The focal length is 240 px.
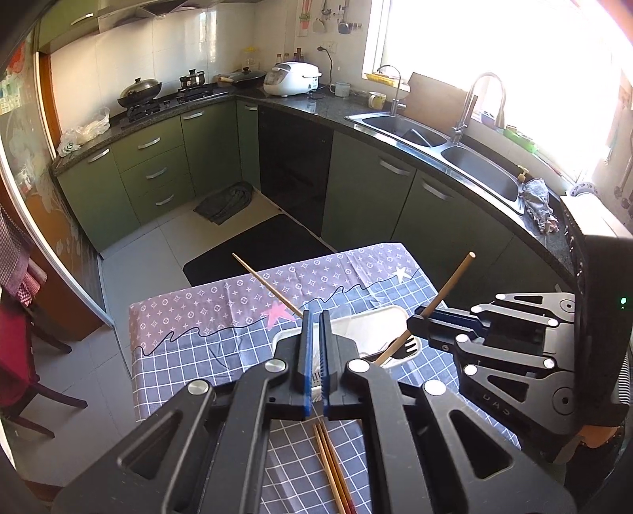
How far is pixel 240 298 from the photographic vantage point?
41.5 centimetres

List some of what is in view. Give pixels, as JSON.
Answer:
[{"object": "chopstick", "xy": [265, 283]}]

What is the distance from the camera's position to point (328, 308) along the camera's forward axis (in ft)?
1.368

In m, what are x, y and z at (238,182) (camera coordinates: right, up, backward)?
(-0.605, 0.614, -1.824)

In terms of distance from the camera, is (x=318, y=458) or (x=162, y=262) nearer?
(x=318, y=458)

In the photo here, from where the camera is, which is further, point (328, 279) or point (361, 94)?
point (361, 94)

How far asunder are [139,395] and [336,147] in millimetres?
1045

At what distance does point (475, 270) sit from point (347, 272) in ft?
1.870

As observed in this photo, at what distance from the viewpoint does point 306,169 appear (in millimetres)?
1185

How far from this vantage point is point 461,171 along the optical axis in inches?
26.62

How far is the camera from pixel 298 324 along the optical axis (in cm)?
39.3

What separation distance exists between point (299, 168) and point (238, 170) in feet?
2.468

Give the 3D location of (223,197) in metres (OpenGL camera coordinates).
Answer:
(-0.693, 0.469, -1.729)

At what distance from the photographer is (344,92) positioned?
1246 mm

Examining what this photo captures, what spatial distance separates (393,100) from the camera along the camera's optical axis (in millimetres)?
1020

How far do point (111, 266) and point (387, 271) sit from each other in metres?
1.712

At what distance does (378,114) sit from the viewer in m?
1.032

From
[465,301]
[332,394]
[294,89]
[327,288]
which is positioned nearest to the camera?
[332,394]
